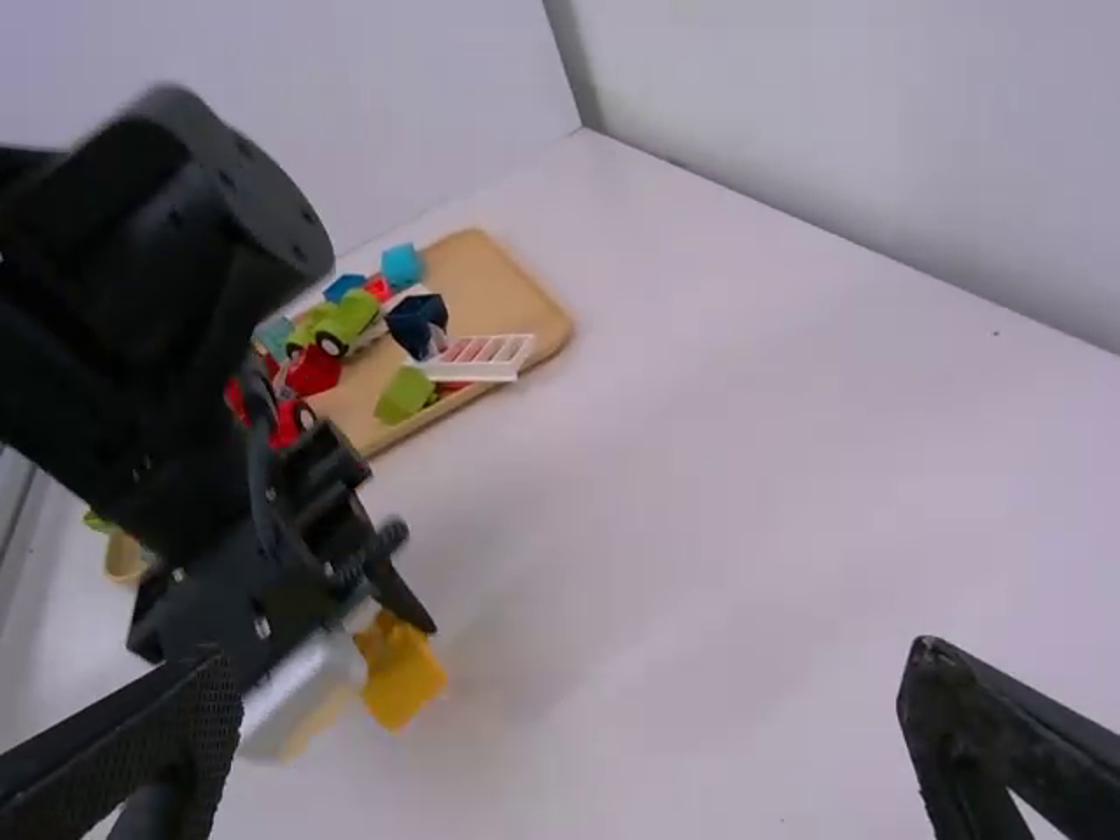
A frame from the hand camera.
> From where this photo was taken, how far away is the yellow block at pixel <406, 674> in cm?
About 28 cm
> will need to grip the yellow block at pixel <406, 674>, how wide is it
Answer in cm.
About 4 cm
